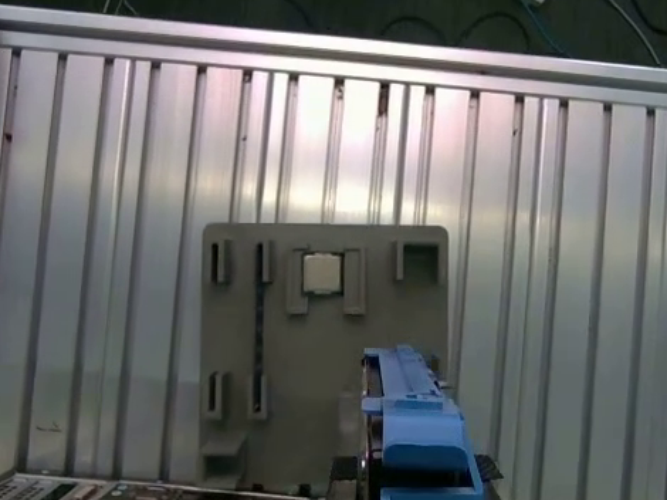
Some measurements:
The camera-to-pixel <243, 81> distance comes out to 50 centimetres.
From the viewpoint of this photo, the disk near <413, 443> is 12 centimetres away.
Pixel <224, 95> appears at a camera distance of 50 centimetres.
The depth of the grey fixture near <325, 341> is 47 centimetres.
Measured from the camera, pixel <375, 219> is 48 centimetres away.
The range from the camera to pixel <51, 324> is 49 centimetres.
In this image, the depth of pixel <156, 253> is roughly 49 centimetres.
